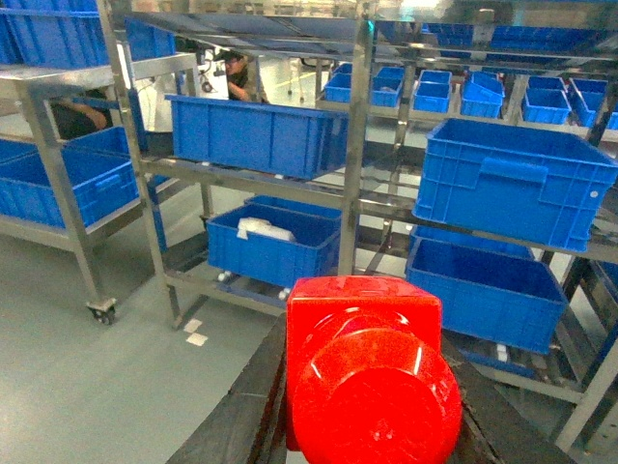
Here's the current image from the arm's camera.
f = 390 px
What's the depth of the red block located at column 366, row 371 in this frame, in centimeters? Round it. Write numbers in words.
six centimetres
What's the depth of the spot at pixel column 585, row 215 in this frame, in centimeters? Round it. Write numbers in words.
sixty-eight centimetres
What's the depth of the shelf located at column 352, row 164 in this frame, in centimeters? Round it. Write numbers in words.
eighty-nine centimetres
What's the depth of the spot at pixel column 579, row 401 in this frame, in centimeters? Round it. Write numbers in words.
ninety-nine centimetres
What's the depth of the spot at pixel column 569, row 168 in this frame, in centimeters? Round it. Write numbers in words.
sixty-five centimetres
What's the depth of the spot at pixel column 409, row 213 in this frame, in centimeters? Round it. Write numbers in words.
eighty-nine centimetres
